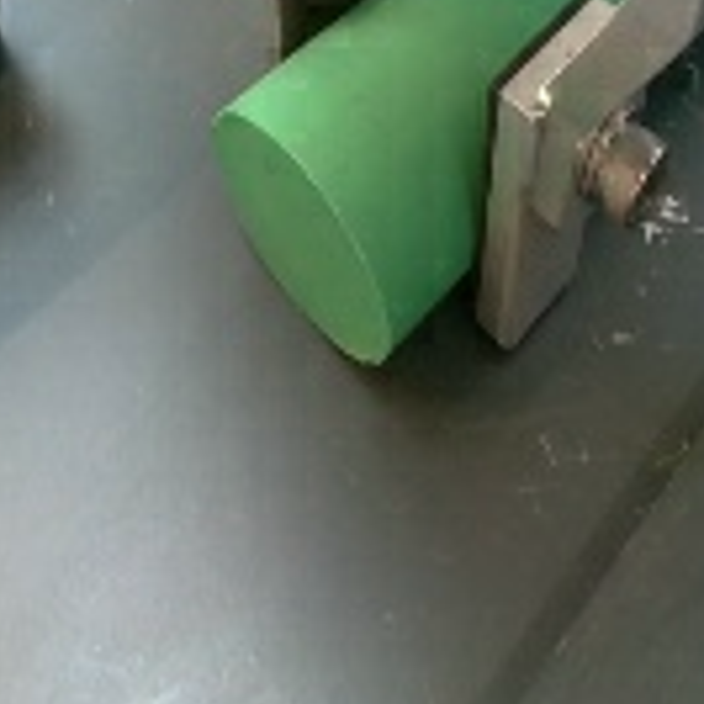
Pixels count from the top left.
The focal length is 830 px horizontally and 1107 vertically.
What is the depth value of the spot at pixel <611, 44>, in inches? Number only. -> 4.0
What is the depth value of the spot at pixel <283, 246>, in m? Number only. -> 0.134
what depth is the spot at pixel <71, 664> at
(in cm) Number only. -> 11.8
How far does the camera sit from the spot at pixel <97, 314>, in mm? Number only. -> 144
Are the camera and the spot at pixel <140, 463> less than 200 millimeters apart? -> Yes
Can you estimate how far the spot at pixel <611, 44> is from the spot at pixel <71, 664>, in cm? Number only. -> 9.6
